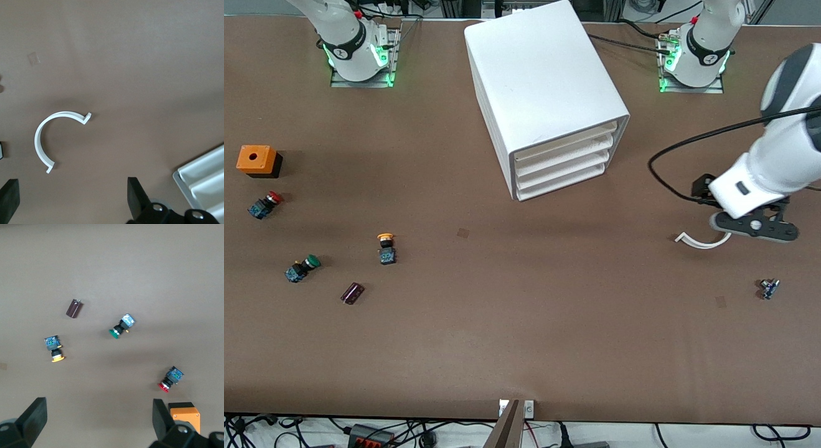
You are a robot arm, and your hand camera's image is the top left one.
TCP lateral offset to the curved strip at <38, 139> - left 11.4 centimetres
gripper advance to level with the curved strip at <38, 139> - 31.1 centimetres
